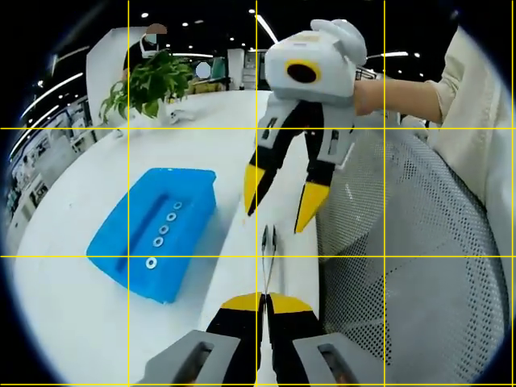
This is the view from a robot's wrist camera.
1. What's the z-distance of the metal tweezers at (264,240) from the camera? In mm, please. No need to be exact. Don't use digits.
one hundred ninety-nine millimetres
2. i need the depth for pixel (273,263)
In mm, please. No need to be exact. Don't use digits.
one hundred eighty millimetres
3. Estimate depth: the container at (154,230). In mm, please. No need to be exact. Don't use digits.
one hundred ninety-four millimetres
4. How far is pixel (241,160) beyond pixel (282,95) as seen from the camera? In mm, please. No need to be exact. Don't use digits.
one hundred ninety-eight millimetres
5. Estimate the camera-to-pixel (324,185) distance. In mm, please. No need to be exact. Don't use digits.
one hundred thirty millimetres
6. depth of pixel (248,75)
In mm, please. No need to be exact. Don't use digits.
four thousand one hundred fifty-five millimetres
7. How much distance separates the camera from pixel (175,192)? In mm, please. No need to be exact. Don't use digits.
two hundred thirty-five millimetres
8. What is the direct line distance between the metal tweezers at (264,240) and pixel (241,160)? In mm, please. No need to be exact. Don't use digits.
one hundred ninety-eight millimetres
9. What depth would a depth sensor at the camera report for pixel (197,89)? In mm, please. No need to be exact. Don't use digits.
one thousand three hundred nineteen millimetres
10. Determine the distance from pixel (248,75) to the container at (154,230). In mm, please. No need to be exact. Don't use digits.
five thousand eight hundred eighty millimetres
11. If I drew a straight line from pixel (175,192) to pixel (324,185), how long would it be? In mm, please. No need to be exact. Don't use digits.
two hundred sixteen millimetres
